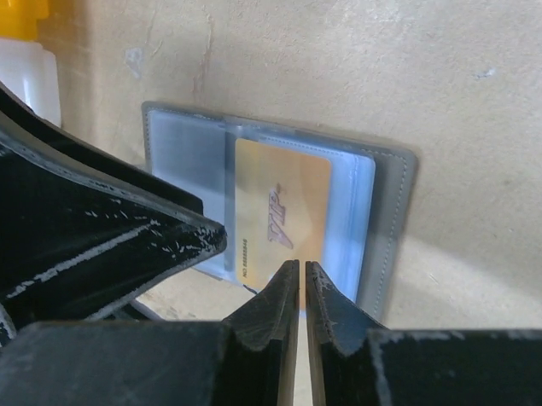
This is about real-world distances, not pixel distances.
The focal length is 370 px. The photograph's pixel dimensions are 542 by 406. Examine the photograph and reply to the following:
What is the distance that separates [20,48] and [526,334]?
0.877 ft

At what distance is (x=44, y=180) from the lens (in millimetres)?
121

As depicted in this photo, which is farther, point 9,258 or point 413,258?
point 413,258

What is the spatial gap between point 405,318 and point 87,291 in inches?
5.71

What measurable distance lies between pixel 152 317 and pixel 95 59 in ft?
0.63

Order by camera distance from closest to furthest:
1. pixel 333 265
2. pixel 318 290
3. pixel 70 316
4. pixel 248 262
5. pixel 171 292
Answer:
pixel 318 290
pixel 70 316
pixel 333 265
pixel 248 262
pixel 171 292

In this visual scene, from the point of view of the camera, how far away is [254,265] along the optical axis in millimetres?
215

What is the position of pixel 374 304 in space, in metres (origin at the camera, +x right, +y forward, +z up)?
(0.055, 0.191, -0.054)

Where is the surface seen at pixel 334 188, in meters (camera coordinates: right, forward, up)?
(0.030, 0.173, 0.007)

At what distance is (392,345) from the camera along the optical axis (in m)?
0.03

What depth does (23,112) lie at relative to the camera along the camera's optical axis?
0.484ft

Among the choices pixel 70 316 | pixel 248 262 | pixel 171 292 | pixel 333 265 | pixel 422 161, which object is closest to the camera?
pixel 70 316

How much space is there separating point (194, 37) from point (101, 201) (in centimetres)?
11.0

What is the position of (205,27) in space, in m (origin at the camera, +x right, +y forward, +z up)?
(-0.033, 0.193, 0.090)

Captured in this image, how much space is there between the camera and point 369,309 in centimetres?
19.4

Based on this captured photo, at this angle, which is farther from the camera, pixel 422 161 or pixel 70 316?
pixel 422 161

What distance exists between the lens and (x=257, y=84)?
18.8 cm

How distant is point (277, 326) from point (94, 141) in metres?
0.24

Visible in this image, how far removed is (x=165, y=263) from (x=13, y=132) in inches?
2.70

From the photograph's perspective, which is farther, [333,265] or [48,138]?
[333,265]

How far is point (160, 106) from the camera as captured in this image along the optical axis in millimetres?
226

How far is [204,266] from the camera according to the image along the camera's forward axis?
0.24 m

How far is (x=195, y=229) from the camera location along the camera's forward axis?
0.513ft
